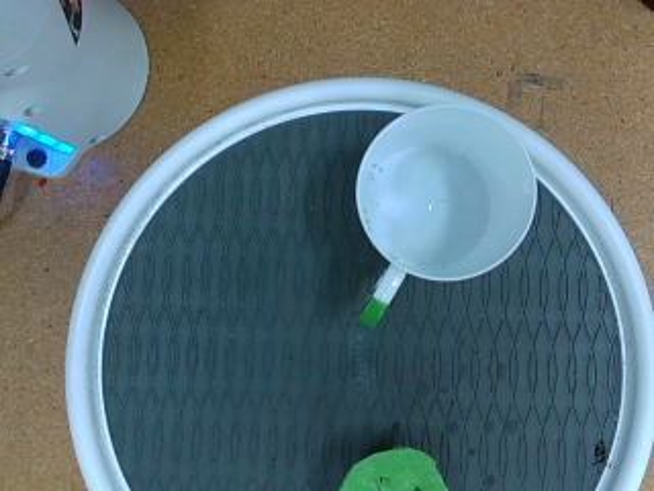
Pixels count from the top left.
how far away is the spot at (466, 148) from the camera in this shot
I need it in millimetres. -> 302 millimetres
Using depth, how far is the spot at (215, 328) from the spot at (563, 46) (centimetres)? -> 37.6 centimetres
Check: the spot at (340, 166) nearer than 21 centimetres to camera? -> no
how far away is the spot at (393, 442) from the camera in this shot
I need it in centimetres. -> 32.7 centimetres
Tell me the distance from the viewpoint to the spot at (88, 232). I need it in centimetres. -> 51.5 centimetres
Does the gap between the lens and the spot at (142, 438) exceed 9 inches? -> yes
